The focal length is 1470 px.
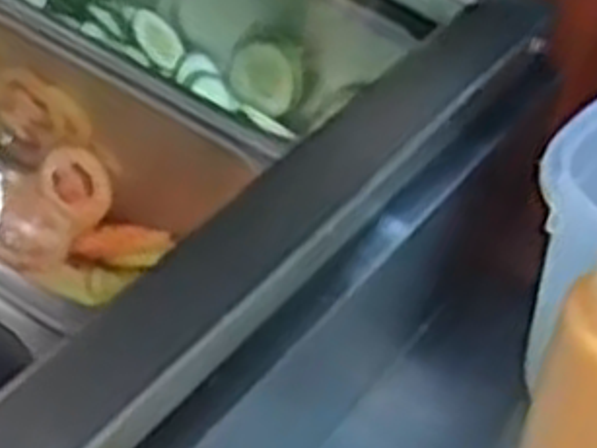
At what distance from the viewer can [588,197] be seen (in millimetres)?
696

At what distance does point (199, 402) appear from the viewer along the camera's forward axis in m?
0.55

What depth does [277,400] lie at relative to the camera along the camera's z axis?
27.52 inches

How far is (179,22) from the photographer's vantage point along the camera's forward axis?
96.0cm

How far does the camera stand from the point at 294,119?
3.199ft

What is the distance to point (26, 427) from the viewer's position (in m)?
0.51

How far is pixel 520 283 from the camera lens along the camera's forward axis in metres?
0.86

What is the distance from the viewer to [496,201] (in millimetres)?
861

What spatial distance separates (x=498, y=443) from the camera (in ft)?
2.55
